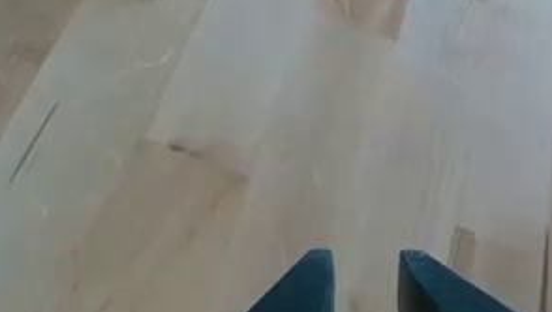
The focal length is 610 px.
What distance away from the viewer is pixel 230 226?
230 millimetres

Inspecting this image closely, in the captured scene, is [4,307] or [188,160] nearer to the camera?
[4,307]

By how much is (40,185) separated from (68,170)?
0.035 ft

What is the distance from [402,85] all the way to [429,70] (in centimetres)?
1.8

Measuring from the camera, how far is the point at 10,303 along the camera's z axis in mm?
202

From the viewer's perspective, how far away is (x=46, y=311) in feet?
0.666

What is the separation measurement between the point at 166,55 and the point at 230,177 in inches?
2.29

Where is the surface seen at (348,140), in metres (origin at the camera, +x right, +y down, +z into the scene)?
(0.031, -0.007, 0.257)

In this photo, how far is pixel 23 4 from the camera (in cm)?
24.9

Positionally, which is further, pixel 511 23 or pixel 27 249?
pixel 511 23

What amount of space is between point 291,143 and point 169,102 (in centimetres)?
5.1

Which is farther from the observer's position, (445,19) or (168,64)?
(445,19)

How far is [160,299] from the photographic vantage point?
0.213 meters

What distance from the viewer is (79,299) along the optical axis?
20.7cm

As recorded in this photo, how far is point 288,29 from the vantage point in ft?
0.899

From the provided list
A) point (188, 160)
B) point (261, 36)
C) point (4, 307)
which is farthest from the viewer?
point (261, 36)

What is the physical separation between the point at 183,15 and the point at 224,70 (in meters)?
0.030

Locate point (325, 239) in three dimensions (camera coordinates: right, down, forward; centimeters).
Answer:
(2.0, 3.2, 23.6)

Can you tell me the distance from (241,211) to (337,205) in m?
0.039

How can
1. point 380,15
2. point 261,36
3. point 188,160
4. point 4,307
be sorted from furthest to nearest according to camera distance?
point 380,15 > point 261,36 > point 188,160 > point 4,307

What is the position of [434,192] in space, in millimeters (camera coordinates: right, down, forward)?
(68, 15, 256)

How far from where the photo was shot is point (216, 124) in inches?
9.69

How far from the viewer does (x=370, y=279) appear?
0.233 metres
